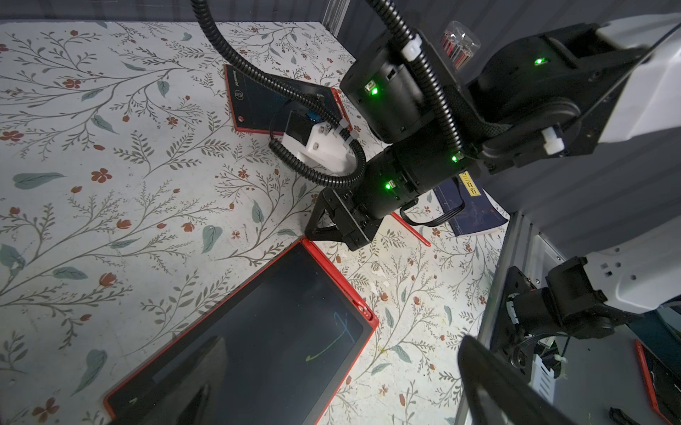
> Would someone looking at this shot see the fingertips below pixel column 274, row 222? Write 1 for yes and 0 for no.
1.
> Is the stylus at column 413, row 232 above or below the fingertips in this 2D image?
Above.
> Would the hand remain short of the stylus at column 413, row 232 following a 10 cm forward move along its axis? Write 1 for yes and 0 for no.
1
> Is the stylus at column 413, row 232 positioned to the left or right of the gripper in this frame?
Right.
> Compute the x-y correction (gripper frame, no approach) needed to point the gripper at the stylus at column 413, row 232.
Right: 12.7 cm, down: 13.0 cm.
